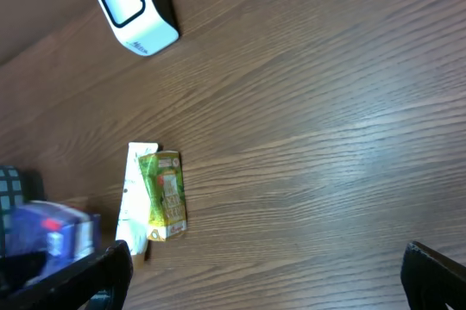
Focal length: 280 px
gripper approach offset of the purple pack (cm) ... 25.3
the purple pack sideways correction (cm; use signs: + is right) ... -31.0
